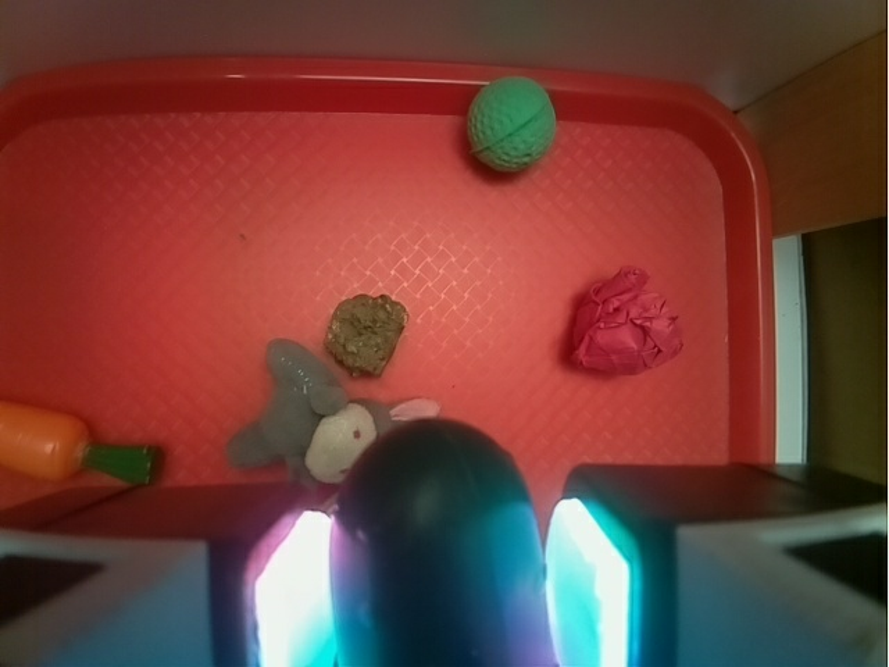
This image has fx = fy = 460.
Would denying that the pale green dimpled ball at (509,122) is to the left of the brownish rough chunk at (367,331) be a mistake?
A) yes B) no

B)

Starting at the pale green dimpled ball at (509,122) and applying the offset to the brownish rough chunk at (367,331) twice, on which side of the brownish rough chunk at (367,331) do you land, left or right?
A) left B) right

A)

